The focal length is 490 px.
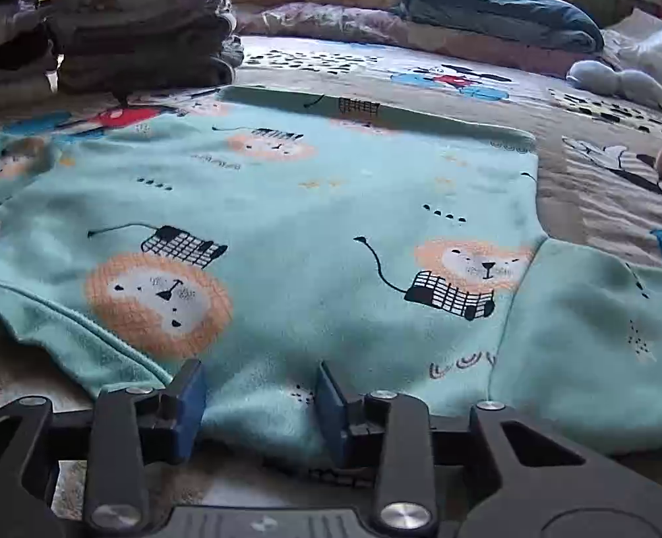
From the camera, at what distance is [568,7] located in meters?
1.086

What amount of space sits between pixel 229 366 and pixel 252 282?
4.6 centimetres

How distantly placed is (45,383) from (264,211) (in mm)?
141

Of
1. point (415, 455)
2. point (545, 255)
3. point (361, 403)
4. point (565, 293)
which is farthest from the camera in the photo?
point (545, 255)

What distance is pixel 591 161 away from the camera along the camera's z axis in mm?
413

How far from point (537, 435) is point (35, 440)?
0.288 feet

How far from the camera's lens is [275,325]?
17.5 centimetres

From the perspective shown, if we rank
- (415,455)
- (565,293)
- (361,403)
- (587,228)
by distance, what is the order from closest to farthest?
(415,455) < (361,403) < (565,293) < (587,228)

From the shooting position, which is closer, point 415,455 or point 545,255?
point 415,455

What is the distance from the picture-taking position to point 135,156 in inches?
12.15

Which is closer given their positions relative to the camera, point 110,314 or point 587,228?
point 110,314

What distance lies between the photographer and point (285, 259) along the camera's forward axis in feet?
0.698

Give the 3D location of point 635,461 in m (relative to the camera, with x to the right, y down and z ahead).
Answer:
(0.103, 0.063, 0.131)

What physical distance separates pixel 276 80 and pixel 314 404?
0.566 m

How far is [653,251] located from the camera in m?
0.262

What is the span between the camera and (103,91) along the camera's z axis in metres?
0.573

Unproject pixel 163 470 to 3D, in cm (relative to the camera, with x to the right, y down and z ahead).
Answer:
(-4.7, 5.9, 12.7)

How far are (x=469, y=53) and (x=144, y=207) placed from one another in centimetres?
112.0

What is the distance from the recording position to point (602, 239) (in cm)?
27.0

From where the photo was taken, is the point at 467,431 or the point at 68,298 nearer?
the point at 467,431

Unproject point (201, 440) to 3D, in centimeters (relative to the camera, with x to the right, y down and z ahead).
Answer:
(-3.8, 5.2, 13.8)

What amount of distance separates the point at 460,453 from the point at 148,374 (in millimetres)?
102

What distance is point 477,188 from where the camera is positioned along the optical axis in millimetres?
305
